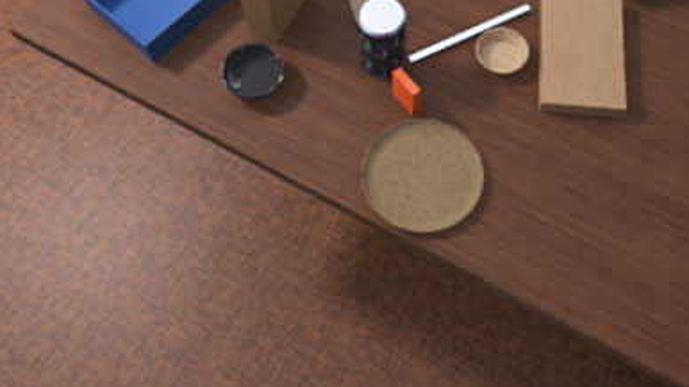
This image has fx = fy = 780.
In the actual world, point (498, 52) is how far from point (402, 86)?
About 17.4 cm

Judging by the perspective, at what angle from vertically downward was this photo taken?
About 21 degrees

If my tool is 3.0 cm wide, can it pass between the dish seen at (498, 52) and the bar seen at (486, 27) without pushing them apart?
No

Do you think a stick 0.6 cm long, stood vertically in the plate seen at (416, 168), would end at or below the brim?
Yes

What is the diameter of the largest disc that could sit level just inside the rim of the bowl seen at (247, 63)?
About 8.6 cm

